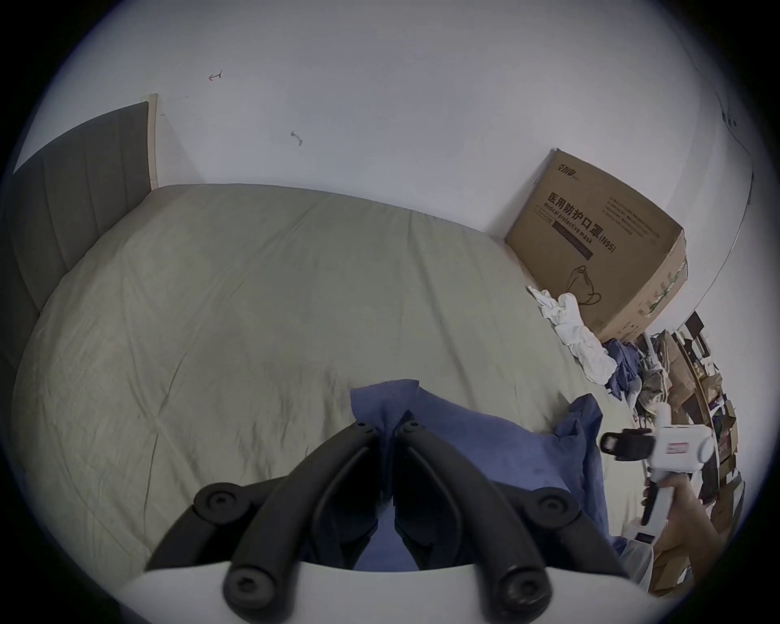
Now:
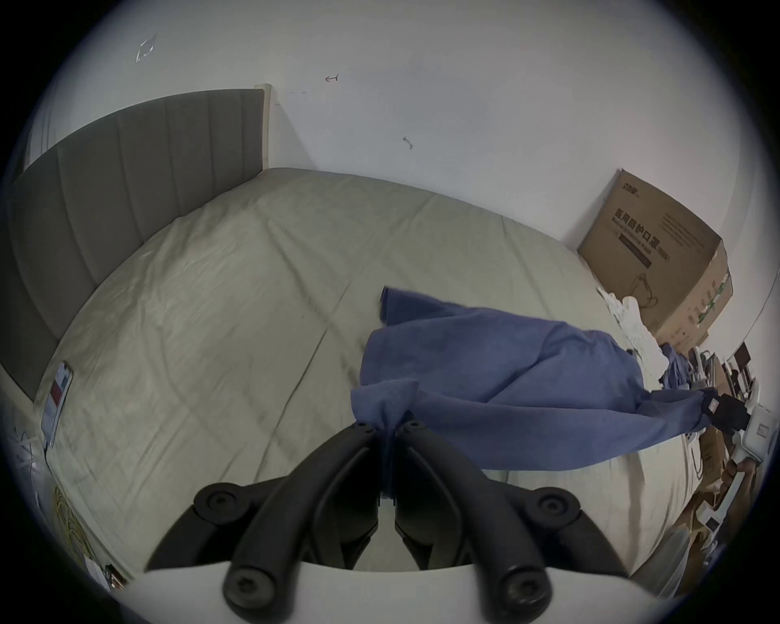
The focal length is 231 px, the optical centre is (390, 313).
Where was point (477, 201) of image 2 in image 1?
[381, 197]
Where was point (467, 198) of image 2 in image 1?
[370, 195]
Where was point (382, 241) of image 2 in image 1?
[231, 285]
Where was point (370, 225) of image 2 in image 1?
[225, 260]
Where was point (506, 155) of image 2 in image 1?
[415, 141]
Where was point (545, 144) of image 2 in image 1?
[463, 125]
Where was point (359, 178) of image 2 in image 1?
[243, 187]
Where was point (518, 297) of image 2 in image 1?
[406, 336]
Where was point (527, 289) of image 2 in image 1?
[423, 318]
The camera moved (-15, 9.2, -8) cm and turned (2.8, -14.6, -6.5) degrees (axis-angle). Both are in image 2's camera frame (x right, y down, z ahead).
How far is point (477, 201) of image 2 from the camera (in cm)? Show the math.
Match in image 1: (381, 197)
Lens distortion: too large to triangulate
Estimated depth ≈ 84.3 cm
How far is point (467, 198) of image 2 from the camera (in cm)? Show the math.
Match in image 1: (370, 195)
Lens distortion: too large to triangulate
Estimated depth ≈ 84.0 cm
